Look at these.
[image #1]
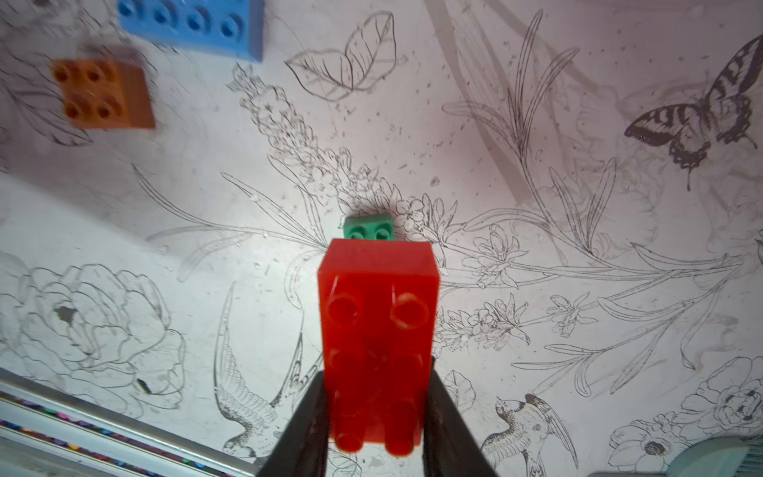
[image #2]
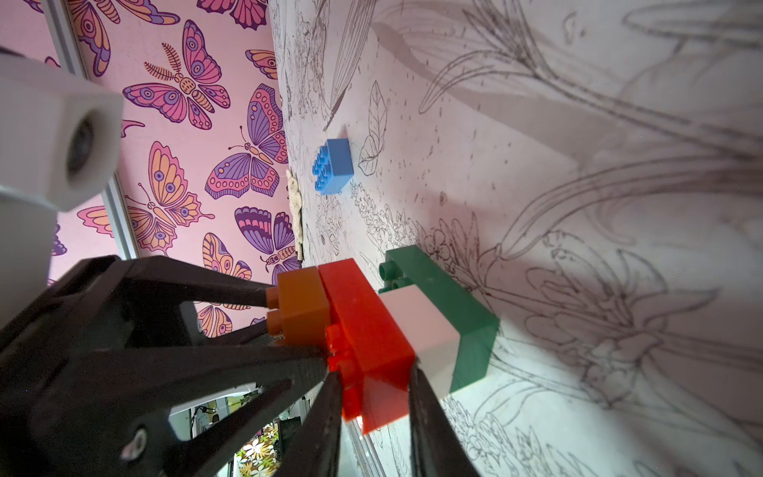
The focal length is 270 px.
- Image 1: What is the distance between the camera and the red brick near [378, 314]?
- 72 millimetres.
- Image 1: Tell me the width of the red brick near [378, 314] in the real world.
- 31 millimetres.
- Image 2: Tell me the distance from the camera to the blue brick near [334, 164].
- 230 millimetres.
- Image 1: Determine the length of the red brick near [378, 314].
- 60 millimetres.
